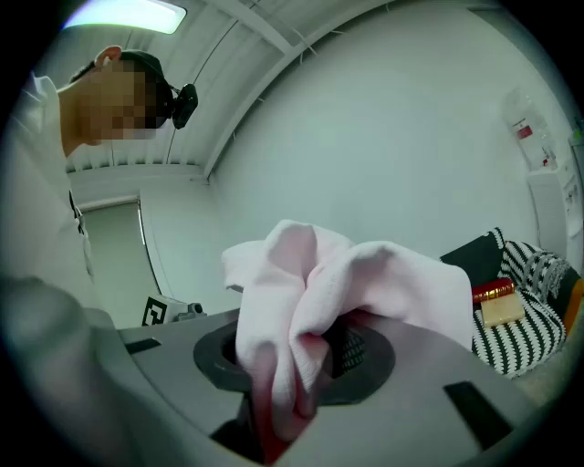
The distance from the camera to the spot at pixel x=209, y=140 is 147.9 cm.
Comparing the spot at pixel x=401, y=196 and the spot at pixel x=307, y=141, the smaller distance from the camera belongs to the spot at pixel x=401, y=196.
Comparing the spot at pixel x=391, y=156 with the spot at pixel x=212, y=228, the nearer to the camera is the spot at pixel x=391, y=156.
The spot at pixel x=195, y=179 and the spot at pixel x=328, y=181 differ in depth, and the closer of them is the spot at pixel x=328, y=181.
The actual distance between the spot at pixel x=212, y=228 and the spot at pixel x=209, y=140 is close to 120.9 cm.
The straight-line distance between the spot at pixel x=307, y=141 and the spot at pixel x=401, y=196 is 84.3 cm.
